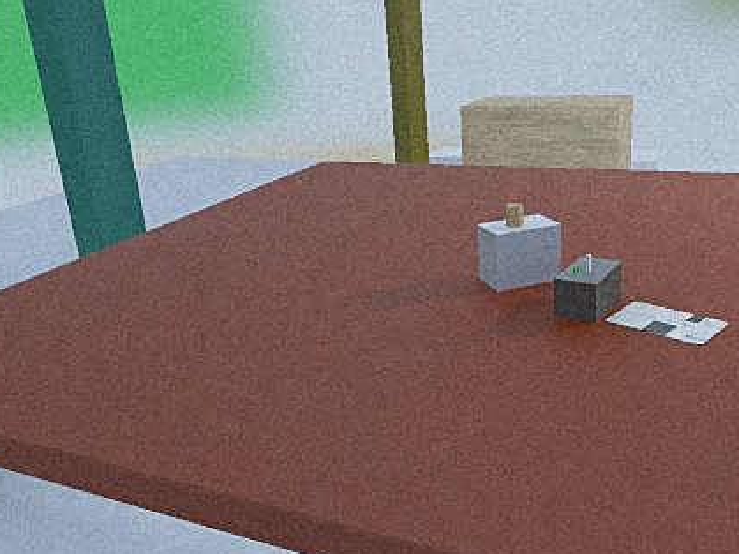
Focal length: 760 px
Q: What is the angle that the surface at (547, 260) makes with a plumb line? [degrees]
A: 0 deg
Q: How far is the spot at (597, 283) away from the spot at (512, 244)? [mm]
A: 110 millimetres
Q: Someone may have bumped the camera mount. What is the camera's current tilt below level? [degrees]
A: 20 deg
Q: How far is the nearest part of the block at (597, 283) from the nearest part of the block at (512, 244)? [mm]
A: 39 millimetres
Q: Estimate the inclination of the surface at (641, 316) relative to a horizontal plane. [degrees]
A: 0 deg
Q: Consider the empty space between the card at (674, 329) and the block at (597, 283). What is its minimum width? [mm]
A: 6 millimetres
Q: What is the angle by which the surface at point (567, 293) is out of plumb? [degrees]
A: 0 deg
